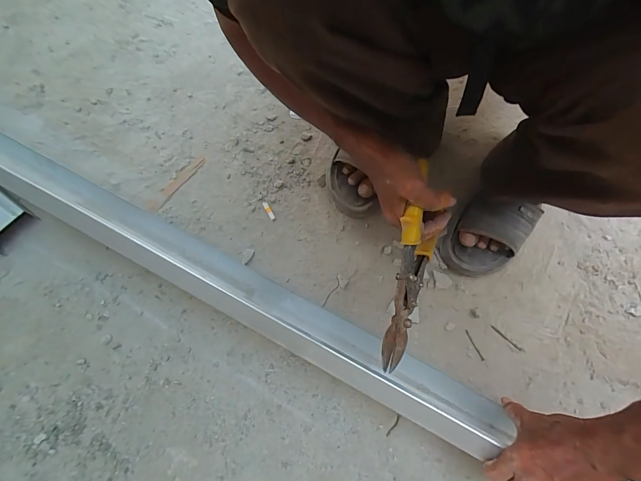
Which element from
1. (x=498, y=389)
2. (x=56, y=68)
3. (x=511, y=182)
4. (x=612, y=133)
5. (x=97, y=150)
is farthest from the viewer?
(x=56, y=68)

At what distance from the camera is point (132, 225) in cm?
52.6

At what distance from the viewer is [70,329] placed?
0.51 m

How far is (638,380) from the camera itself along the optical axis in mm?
454

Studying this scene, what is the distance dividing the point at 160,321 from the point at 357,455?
0.35 m

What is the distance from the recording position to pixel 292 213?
556mm

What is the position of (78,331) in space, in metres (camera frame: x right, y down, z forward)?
(-0.377, 0.143, 0.507)

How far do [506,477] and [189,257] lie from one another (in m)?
0.50

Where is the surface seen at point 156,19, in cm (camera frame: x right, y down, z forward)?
(-35.0, -47.3, 71.4)

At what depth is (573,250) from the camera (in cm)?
52.3

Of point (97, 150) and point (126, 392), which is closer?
point (126, 392)

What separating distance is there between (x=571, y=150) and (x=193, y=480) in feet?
1.84

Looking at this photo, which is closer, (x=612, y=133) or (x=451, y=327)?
(x=612, y=133)

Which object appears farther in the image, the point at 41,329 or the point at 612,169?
the point at 41,329

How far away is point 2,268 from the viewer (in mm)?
544

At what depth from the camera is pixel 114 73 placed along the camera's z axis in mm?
674

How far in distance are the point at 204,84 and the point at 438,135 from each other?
1.529 ft

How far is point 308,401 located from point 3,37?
0.98m

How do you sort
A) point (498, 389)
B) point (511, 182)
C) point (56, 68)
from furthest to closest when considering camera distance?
point (56, 68) > point (498, 389) > point (511, 182)

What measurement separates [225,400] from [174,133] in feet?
1.57

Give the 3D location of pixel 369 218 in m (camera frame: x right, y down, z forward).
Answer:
(0.084, -0.037, 0.547)

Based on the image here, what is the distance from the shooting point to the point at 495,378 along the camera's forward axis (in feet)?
1.52

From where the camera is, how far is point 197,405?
46.1 cm
